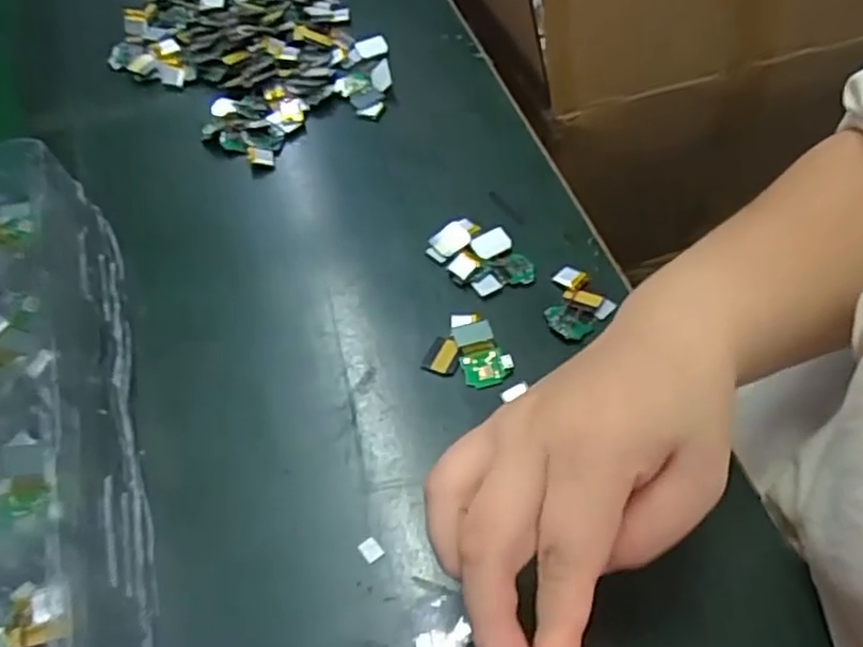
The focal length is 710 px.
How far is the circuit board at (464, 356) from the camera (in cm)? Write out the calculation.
Edge pixels: (424, 363), (513, 363)
Physical size ≈ 4.8 cm
Size in pixels = 513 - 424 = 89 px
Depth = focal length · physical size / size in pixels = 710 · 4.8 / 89 = 38.3 cm
